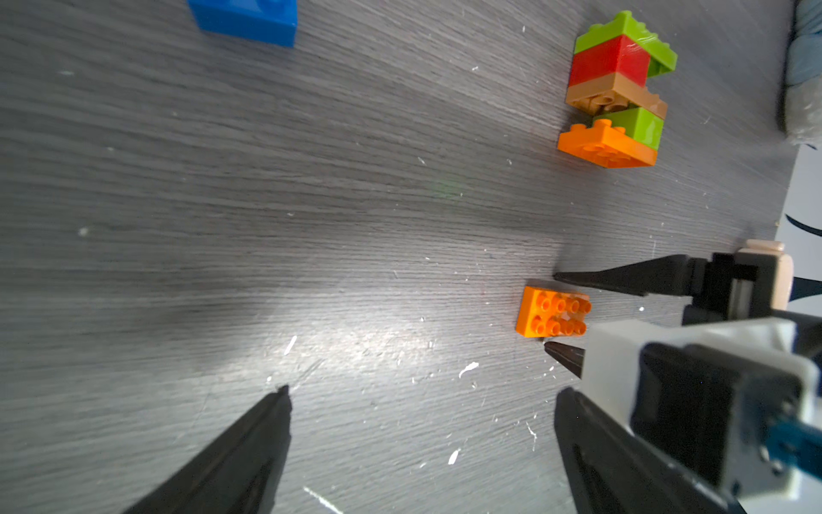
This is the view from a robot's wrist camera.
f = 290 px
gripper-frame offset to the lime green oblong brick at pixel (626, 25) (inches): 4.7 right, 4.7 up and 5.4 forward
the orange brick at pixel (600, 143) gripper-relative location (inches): 4.4 right, 2.4 up and 4.8 forward
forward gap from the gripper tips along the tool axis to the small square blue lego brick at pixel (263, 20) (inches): 2.3
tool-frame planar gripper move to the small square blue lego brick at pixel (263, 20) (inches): 2.1 left and 4.3 up
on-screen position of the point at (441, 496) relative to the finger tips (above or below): below
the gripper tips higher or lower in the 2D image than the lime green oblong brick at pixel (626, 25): lower
